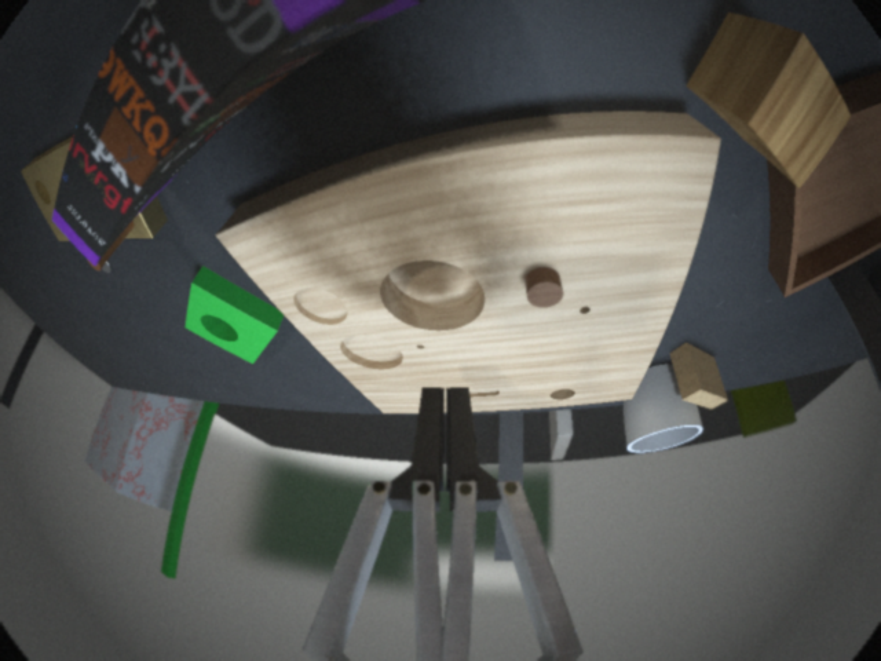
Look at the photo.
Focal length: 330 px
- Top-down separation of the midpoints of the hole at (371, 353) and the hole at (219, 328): 12.2 centimeters
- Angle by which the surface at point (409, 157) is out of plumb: 1°
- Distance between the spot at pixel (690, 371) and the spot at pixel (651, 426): 4.8 centimeters
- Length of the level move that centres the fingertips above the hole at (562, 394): 10.5 centimeters
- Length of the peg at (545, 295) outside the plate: 0.9 centimeters
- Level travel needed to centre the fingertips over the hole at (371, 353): 5.6 centimeters
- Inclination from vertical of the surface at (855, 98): 0°
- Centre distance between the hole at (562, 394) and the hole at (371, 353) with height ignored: 13.1 centimeters
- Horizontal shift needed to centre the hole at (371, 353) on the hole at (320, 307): 4.5 centimeters
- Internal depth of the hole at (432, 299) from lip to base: 1.8 centimeters
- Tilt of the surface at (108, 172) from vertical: 90°
